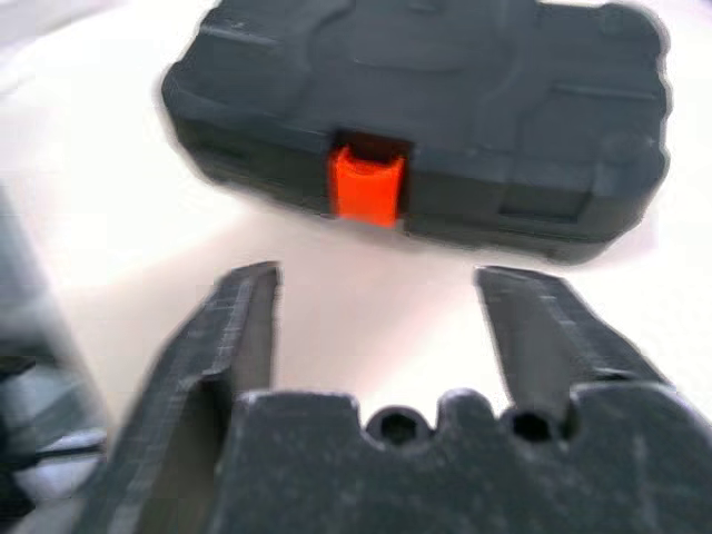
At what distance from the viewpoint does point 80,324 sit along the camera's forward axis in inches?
8.35

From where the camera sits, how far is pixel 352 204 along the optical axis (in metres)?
0.198

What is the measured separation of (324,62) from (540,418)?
18.8 centimetres

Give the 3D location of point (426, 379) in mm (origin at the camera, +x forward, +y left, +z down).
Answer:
(181, -31, 47)

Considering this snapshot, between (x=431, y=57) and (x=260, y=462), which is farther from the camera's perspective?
(x=431, y=57)

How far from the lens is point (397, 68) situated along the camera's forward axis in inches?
7.89

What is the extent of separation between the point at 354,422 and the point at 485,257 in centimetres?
16.4

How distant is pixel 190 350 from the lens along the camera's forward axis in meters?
0.067

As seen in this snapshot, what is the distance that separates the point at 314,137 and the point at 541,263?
0.385 feet

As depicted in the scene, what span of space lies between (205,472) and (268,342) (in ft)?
0.095

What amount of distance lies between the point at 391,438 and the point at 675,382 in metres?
0.165

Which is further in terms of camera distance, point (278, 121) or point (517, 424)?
point (278, 121)

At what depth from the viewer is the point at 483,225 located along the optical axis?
0.190 metres

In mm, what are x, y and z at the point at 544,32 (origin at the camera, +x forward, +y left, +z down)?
(210, -92, -111)

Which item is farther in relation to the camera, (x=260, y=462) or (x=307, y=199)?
(x=307, y=199)

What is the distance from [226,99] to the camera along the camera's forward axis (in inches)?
7.89

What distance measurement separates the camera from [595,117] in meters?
0.181

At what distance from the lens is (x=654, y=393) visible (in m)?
0.062

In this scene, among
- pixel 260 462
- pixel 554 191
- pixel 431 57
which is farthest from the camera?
pixel 431 57

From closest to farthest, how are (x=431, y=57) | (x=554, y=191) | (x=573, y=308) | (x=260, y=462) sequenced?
(x=260, y=462) → (x=573, y=308) → (x=554, y=191) → (x=431, y=57)

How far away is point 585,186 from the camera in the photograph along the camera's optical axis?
167 mm

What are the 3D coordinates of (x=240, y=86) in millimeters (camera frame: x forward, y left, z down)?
(203, 51, -82)

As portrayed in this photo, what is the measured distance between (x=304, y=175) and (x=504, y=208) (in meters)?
0.088
